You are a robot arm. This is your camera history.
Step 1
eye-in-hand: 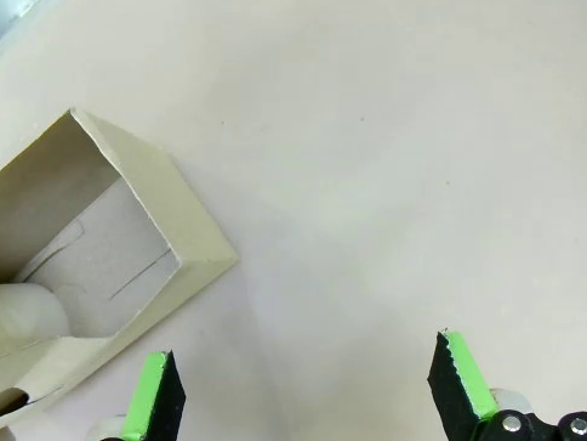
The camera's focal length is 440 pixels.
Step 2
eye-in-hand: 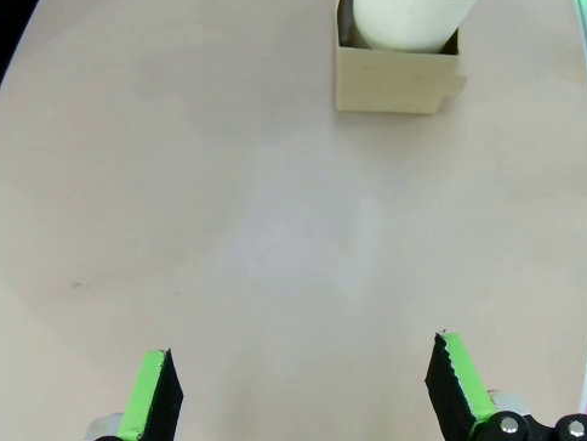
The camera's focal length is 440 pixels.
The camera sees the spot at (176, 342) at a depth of 12.9 inches.
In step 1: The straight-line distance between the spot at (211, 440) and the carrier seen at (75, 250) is 5.8 inches.
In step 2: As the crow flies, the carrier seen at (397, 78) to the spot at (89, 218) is 10.9 inches.
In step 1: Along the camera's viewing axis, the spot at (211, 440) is 9.3 inches out.
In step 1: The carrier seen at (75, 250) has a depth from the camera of 10.2 inches.
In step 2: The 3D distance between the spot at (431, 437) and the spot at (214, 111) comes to 12.5 inches.
